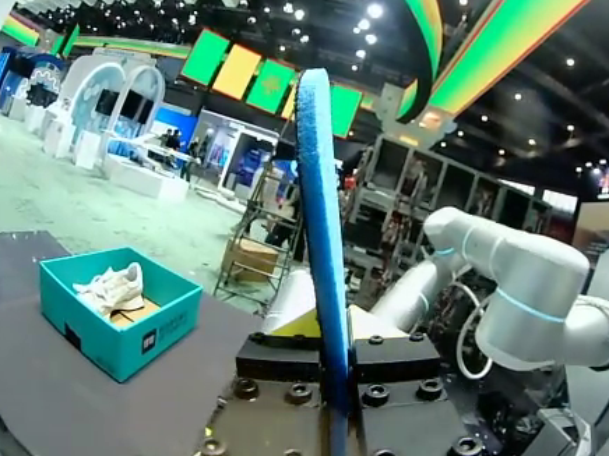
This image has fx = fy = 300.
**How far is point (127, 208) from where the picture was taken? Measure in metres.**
around 4.20 m

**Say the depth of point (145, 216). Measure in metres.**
around 4.20 m

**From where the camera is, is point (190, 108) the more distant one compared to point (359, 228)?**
yep

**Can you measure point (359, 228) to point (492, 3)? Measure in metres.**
around 4.08 m

